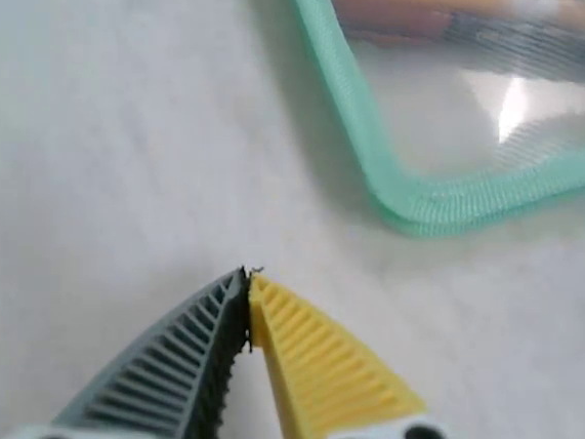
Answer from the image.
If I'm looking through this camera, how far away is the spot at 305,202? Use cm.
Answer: 15.8 centimeters.
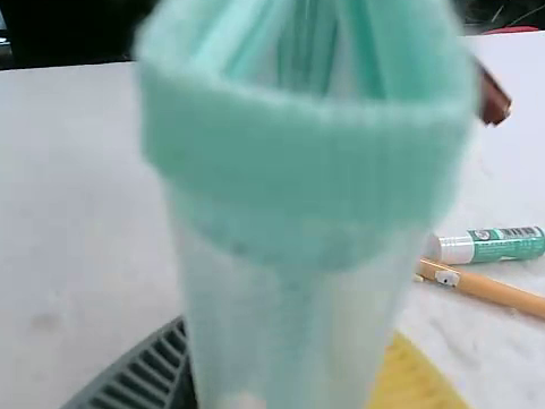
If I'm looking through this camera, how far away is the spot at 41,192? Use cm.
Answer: 33.5 centimeters.
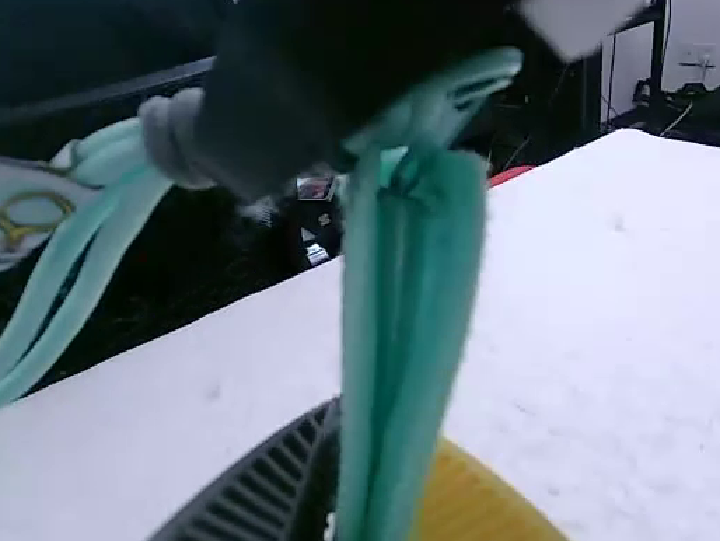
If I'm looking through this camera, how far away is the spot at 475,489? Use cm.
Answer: 10.8 centimeters.
